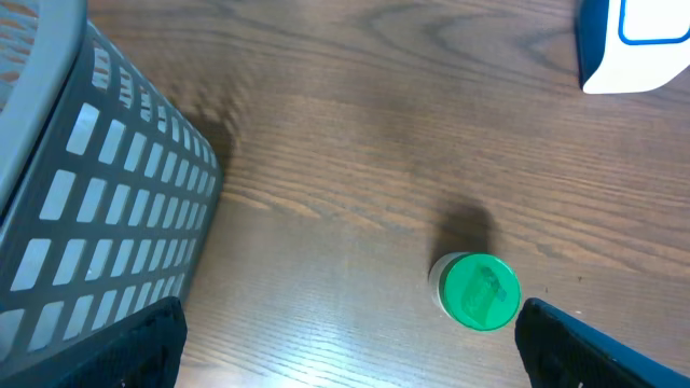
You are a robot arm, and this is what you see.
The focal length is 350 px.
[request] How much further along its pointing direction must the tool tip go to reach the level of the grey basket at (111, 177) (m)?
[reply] 0.119 m.
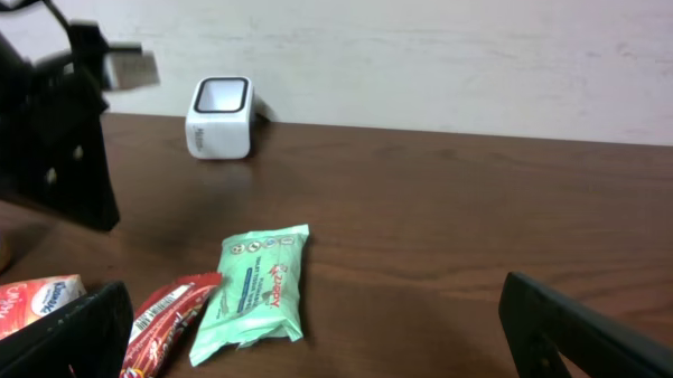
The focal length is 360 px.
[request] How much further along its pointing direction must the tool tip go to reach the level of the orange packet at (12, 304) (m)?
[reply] 0.133 m.
